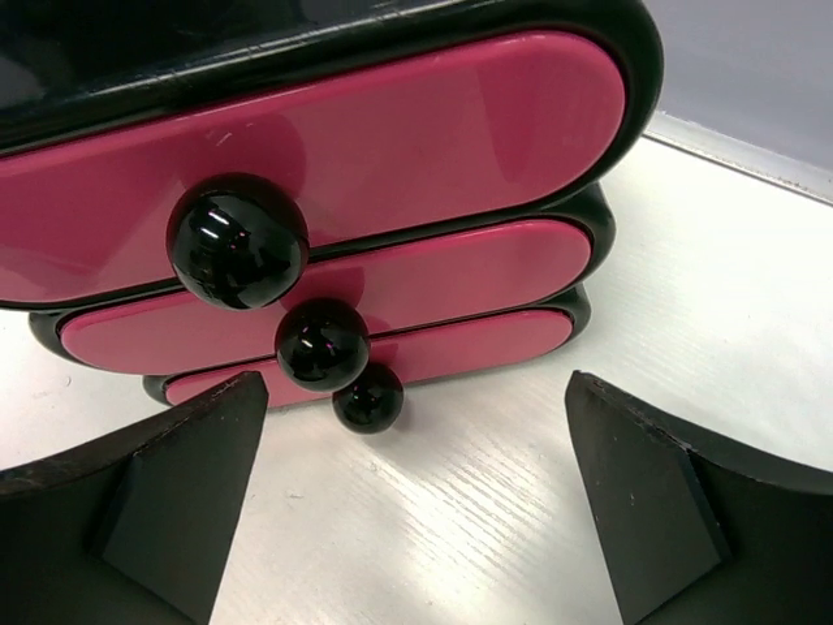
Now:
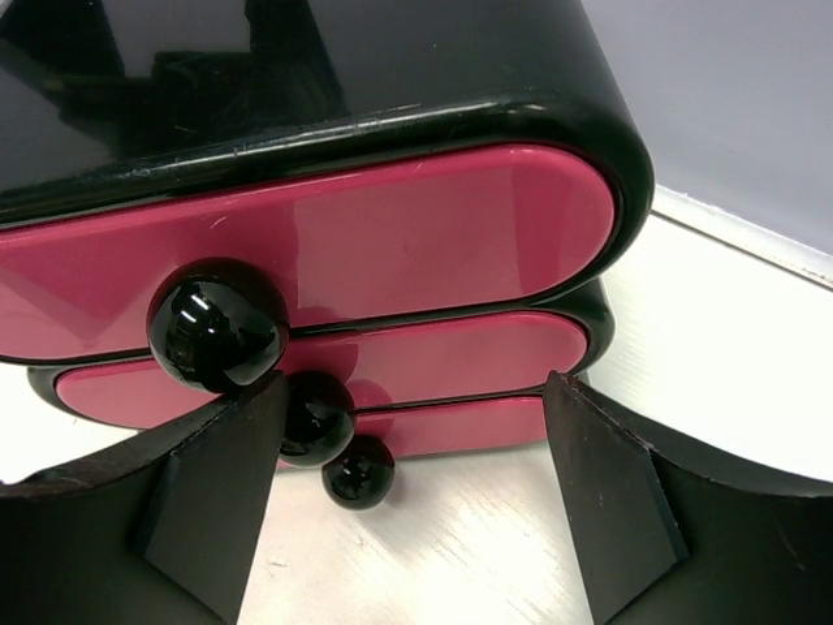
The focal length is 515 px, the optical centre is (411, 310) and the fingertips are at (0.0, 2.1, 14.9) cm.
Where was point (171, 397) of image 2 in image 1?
[177, 335]
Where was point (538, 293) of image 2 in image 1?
[545, 197]
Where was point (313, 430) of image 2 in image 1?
[326, 359]
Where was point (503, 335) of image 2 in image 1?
[509, 246]
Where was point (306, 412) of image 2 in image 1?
[321, 338]
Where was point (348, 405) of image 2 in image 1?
[362, 329]
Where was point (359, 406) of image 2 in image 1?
[372, 331]
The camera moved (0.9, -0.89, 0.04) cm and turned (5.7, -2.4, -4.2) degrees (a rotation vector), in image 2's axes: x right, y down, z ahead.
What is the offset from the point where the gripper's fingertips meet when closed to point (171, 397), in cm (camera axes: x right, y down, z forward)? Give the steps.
Same point in image 1: (177, 335)
Lens distortion: small
Without the rotation = (177, 335) rotated by (-5.7, 2.4, 4.2) degrees = (198, 369)
Disparity in y = 369 - 397 = -28 px
Pixels from centre = 369 - 310 = 59 px
Depth = (focal length · move down - pixels from centre · move ahead) / disparity = (515 · (-0.89) - 59 · 0.04) / (-28) = (-458.35 - 2.36) / (-28) = -460.71 / (-28) = 16.5 cm
Right of the camera = (x - centre x) · depth / focal length = (171 - 411) · 16.5 / 515 = -7.7 cm
Down from the camera = (y - centre y) · depth / focal length = (397 - 310) · 16.5 / 515 = 2.8 cm
From the fingertips = (right, down, depth) - fingertips = (-7.7, 2.8, 16.5) - (0.0, 2.1, 14.9) = (-7.7, 0.7, 1.6) cm
Would closing now pinch that exact spot? no
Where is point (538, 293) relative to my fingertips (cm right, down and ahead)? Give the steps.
Same point in image 1: (545, 197)
Lens distortion: small
Without the rotation = (545, 197) rotated by (-5.7, 2.4, 4.2) degrees = (572, 259)
Disparity in x = 572 - 538 = 34 px
Pixels from centre = 572 - 411 = 161 px
Depth = (focal length · move right - pixels from centre · move ahead) / disparity = (515 · 0.9 - 161 · 0.04) / 34 = (463.5 - 6.44) / 34 = 457.06 / 34 = 13.4 cm
Right of the camera = (x - centre x) · depth / focal length = (538 - 411) · 13.4 / 515 = 3.3 cm
Down from the camera = (y - centre y) · depth / focal length = (293 - 310) · 13.4 / 515 = -0.4 cm
From the fingertips = (right, down, depth) - fingertips = (3.3, -0.4, 13.4) - (0.0, 2.1, 14.9) = (3.3, -2.5, -1.5) cm
Would closing now pinch that exact spot? no
